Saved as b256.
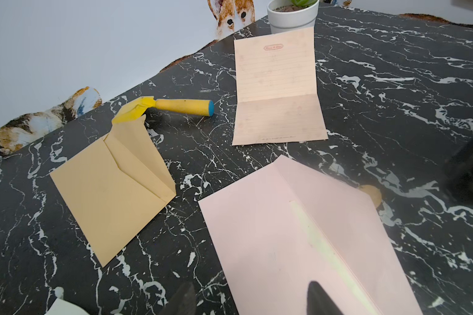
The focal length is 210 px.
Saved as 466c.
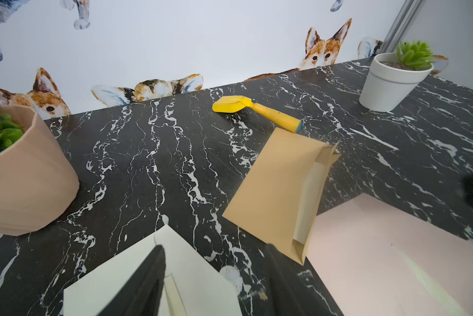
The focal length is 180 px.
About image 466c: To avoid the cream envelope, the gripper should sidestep left.
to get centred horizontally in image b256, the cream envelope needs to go right.
